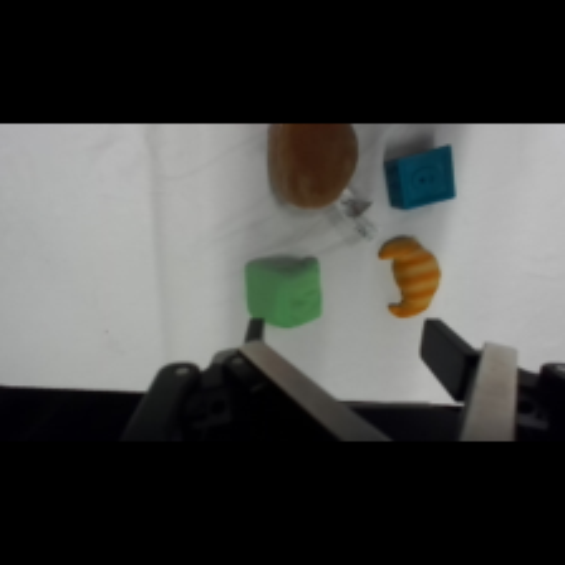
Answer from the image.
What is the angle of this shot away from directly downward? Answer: 17 degrees.
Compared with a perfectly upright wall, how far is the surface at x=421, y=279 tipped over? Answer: 84 degrees.
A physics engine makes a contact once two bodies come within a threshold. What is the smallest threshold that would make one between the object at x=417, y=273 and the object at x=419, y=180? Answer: 0.042 m.
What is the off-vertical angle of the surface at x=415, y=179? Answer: 87 degrees.
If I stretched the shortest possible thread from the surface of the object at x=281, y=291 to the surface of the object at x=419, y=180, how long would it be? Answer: 0.109 m.
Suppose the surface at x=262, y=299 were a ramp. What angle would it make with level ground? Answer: 36 degrees.
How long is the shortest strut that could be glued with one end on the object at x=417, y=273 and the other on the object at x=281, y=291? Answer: 0.077 m.
